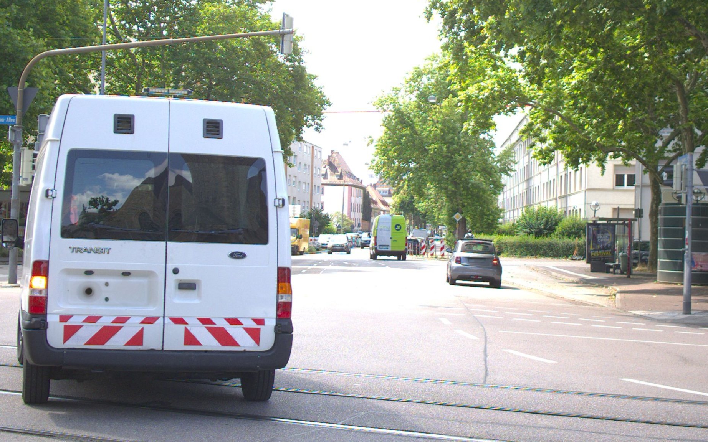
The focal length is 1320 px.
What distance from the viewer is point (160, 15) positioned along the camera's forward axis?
67519 mm

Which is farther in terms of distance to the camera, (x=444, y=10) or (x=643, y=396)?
(x=444, y=10)

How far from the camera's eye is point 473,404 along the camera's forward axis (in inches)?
433

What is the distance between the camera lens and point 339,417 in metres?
9.76

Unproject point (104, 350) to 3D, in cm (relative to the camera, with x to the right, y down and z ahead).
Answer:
(-171, 89, 903)

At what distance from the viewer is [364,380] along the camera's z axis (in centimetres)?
1242

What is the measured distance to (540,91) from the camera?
51.5 m

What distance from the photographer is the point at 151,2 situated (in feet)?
225

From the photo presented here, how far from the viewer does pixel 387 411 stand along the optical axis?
9.96 m

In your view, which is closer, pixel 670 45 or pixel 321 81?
pixel 670 45

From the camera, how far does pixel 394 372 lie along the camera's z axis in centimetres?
1304

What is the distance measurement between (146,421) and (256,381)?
101 cm

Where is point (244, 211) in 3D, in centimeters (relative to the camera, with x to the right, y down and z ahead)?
(-98, -8, 1171)

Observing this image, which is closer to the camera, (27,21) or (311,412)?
(311,412)

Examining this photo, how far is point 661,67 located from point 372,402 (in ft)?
126

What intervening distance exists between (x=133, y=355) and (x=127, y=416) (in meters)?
0.58

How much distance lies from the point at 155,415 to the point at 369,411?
164 cm

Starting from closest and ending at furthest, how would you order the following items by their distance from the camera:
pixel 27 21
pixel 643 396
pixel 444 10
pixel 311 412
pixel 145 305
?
pixel 145 305
pixel 311 412
pixel 643 396
pixel 444 10
pixel 27 21

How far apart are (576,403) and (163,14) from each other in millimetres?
61821

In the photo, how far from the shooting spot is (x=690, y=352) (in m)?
16.7

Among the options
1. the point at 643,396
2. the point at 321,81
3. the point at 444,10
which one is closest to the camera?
the point at 643,396

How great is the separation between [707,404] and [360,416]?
3.30m

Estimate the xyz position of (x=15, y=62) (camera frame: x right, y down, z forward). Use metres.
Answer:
(-11.91, -5.53, 46.13)
